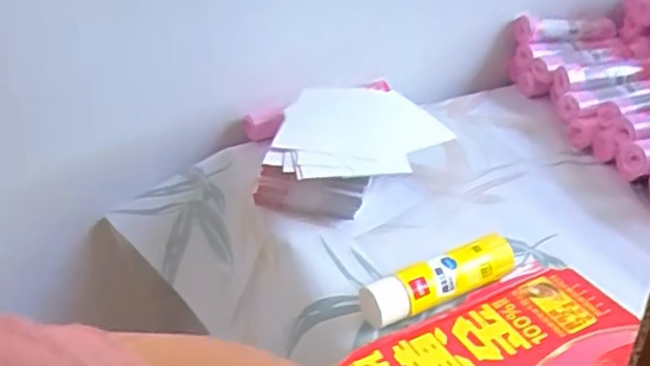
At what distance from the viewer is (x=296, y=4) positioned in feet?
1.285

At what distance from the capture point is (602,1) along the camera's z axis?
688mm

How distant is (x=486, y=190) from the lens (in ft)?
1.796

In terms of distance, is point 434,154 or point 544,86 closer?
point 434,154

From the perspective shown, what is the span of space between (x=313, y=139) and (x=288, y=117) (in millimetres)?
39

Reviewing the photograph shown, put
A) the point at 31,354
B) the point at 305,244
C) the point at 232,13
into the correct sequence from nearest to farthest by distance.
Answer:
the point at 31,354 → the point at 232,13 → the point at 305,244

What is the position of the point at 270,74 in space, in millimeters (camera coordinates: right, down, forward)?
(-41, -81, 512)

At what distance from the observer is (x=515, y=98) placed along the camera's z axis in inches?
26.05

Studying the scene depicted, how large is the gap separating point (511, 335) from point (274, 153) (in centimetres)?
20.4

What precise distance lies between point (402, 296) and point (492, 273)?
0.226 ft

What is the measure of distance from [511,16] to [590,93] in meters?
0.108

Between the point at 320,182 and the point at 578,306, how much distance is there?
0.189 metres

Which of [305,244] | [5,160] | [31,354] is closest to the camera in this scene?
[31,354]

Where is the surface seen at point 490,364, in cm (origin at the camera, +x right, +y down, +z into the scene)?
(9.5, 10.4, 38.9)

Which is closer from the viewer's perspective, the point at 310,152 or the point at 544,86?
the point at 310,152

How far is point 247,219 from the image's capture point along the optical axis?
1.743 ft

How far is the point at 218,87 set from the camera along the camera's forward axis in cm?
52.3

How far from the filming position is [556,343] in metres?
0.401

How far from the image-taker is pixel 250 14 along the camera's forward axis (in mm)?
385

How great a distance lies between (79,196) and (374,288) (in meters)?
0.379

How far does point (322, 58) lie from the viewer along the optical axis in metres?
0.516

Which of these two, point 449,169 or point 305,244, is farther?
point 449,169

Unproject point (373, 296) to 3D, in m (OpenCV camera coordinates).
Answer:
(0.029, 0.068, 0.411)
